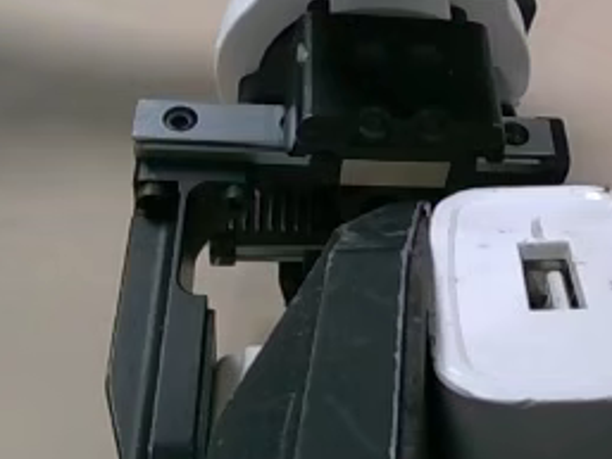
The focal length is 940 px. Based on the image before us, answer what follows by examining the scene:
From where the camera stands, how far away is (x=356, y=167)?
0.157m

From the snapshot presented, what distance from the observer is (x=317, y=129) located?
0.153 metres

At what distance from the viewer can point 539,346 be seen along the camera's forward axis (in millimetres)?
70

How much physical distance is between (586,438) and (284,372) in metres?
0.023

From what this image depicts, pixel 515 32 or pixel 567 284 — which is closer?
pixel 567 284

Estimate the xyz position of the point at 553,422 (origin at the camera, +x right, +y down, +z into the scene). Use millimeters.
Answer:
(18, 14, 67)

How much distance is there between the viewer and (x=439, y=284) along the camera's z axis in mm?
77

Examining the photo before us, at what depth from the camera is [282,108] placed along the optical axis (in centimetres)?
16.0

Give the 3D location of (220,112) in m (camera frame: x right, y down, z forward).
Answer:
(-0.013, -0.019, 0.154)

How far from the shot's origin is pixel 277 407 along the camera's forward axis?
0.214ft

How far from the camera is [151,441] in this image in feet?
0.426

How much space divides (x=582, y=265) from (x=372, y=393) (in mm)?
24

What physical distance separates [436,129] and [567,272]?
0.080 meters

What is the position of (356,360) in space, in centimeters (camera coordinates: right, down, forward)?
(0.4, 0.9, 6.8)

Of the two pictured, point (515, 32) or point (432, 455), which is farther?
point (515, 32)

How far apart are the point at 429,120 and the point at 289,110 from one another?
0.077 ft

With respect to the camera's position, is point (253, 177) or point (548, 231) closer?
point (548, 231)

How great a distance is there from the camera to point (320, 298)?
76mm

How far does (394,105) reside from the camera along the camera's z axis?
6.19 inches

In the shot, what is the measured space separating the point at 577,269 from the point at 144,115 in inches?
3.61
